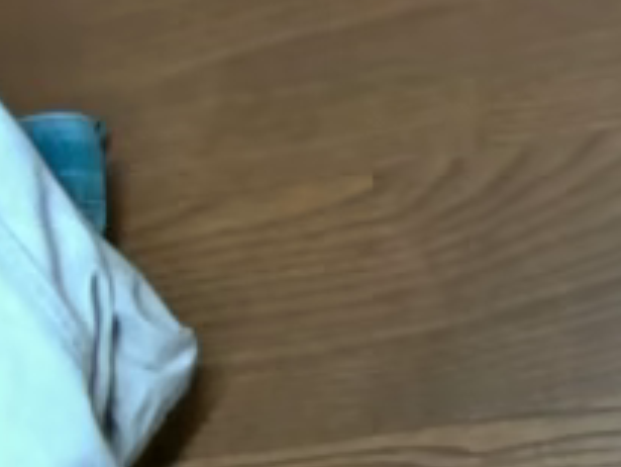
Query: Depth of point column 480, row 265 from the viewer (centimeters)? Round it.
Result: Approx. 40 centimeters.
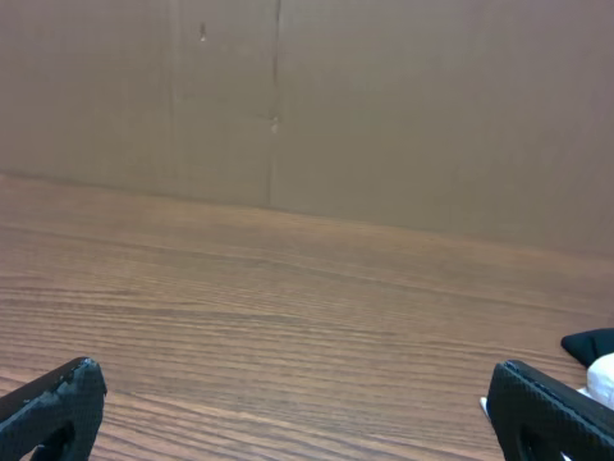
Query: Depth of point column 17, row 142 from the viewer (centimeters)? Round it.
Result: Approx. 64 centimeters.
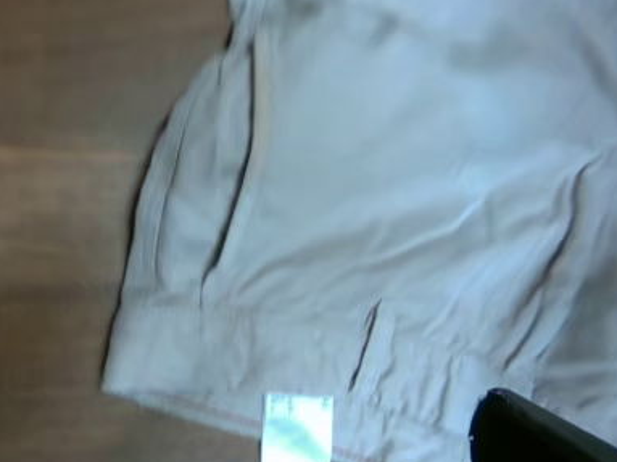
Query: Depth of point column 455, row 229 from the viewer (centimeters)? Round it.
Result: Approx. 31 centimeters.
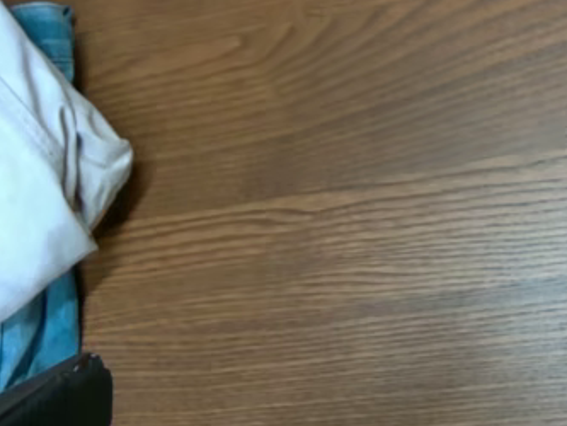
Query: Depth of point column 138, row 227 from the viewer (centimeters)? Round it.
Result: Approx. 37 centimeters.
